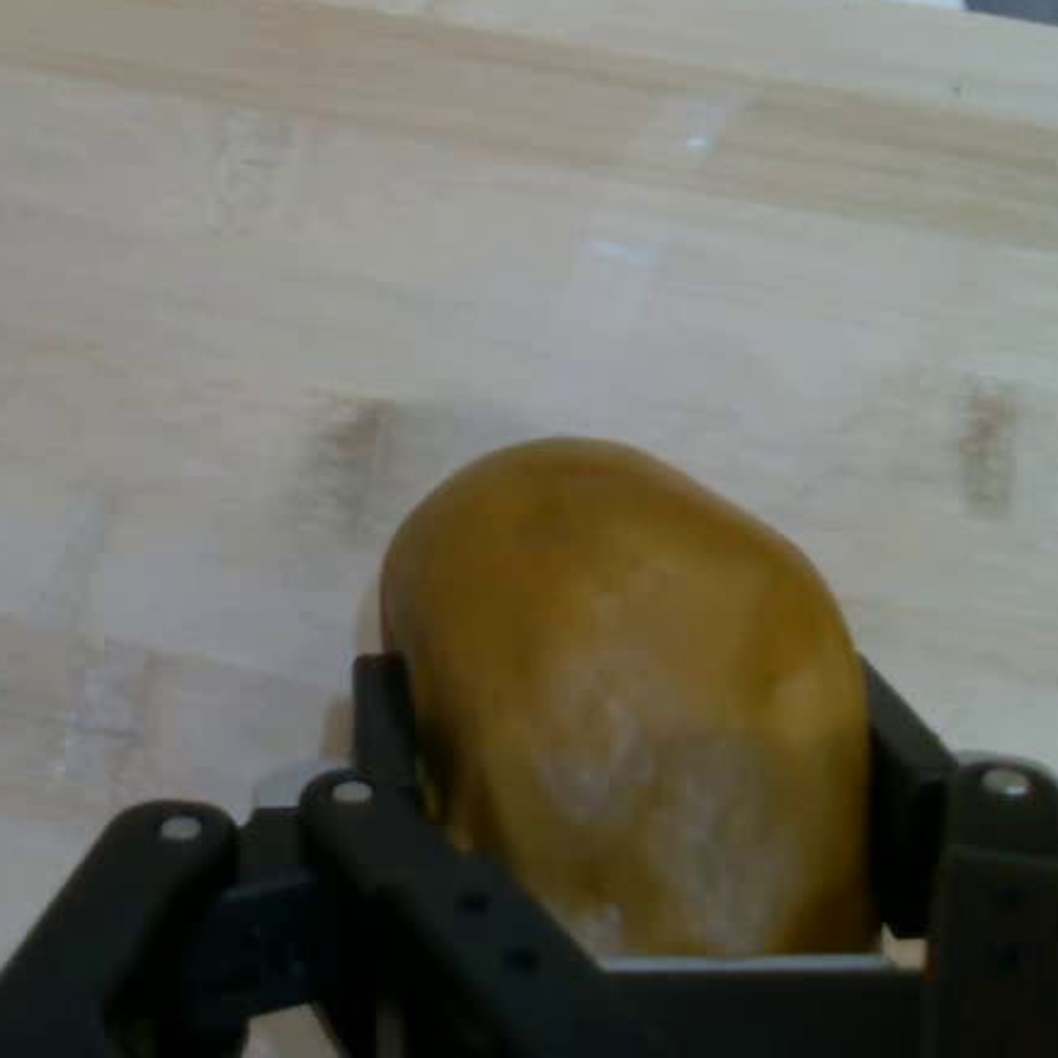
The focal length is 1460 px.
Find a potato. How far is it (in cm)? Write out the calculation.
Position in the image: (636, 668)
Edge pixels: (416, 703), (862, 692)
Apparent span = √((862 − 416)² + (703 − 692)²) = 446 px
Actual span ≈ 4.9 cm
Distance from the camera = focal length × actual span ÷ apparent span = 1460 × 4.9 ÷ 446 = 16.0 cm
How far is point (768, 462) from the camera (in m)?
0.235
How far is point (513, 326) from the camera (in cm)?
24.3
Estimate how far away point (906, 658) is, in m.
0.225
